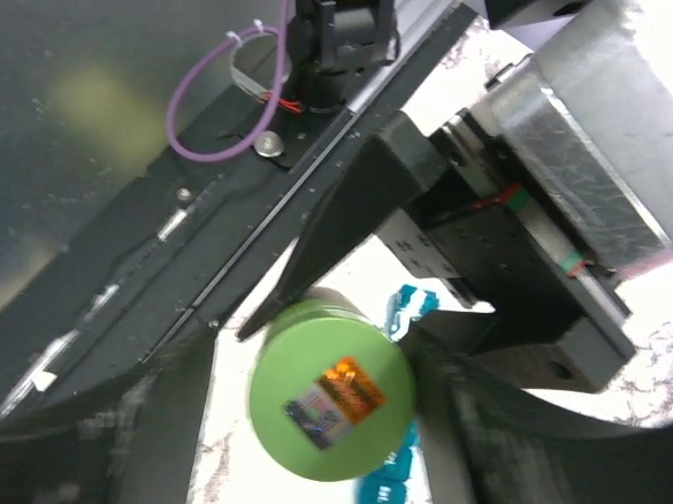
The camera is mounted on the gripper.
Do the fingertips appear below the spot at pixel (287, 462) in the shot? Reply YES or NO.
NO

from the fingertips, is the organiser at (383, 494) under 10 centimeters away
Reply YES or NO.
NO

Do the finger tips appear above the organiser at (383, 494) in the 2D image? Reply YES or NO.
YES

